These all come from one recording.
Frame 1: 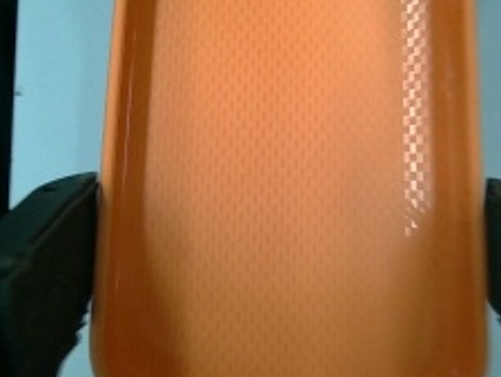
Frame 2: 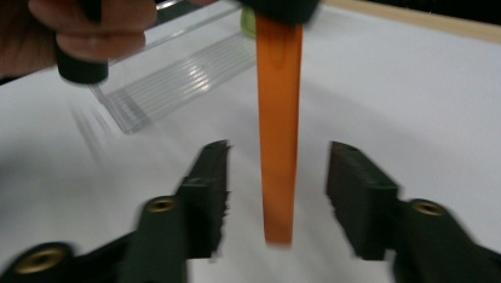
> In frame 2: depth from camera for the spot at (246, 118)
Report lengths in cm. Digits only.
26.1
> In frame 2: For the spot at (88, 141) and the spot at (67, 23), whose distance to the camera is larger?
spot at (88, 141)
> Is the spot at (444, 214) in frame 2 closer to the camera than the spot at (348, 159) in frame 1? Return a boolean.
true
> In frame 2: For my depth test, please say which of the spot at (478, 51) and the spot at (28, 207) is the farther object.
spot at (478, 51)
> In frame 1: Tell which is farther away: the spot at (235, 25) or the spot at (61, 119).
spot at (61, 119)
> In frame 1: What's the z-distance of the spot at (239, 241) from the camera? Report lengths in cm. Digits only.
9.6
